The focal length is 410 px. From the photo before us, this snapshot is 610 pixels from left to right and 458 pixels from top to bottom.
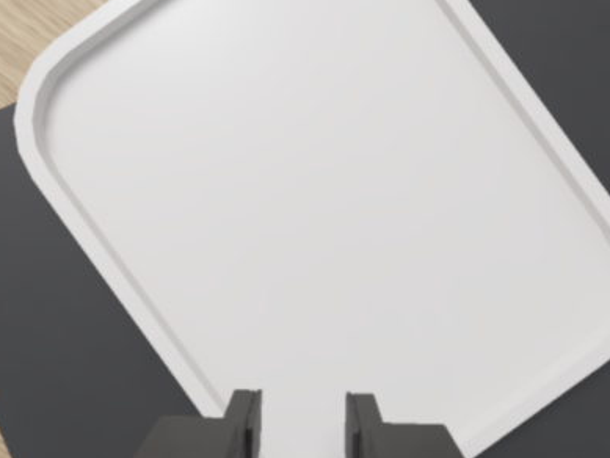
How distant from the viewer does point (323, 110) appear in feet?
0.602

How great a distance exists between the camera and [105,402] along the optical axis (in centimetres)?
19.8

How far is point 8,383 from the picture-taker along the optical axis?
198 millimetres

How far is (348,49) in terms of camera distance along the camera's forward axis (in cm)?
18.1

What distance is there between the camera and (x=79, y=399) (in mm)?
198

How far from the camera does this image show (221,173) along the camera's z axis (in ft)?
0.611

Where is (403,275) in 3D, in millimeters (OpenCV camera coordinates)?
(45, 20, 188)

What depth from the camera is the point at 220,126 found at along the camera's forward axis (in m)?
0.185

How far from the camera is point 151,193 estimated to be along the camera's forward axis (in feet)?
0.614

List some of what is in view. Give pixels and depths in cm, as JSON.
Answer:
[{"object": "tray", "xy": [328, 187], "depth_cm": 18.6}]
